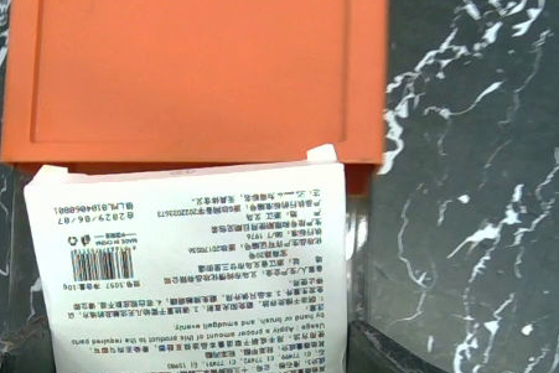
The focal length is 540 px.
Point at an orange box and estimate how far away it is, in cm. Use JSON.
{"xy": [190, 63], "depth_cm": 22.6}
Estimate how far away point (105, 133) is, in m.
0.229
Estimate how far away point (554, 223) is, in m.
0.335
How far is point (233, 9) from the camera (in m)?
0.225
